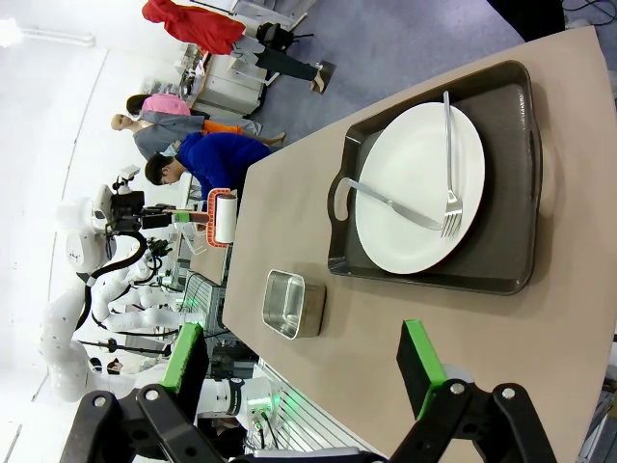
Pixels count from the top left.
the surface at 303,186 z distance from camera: 86.0 cm
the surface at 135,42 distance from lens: 425.5 cm
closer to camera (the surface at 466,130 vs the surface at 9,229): The surface at 466,130
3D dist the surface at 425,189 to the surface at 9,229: 506.8 cm
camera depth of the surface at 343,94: 251.4 cm
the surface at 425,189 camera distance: 48.4 cm
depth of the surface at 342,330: 61.0 cm
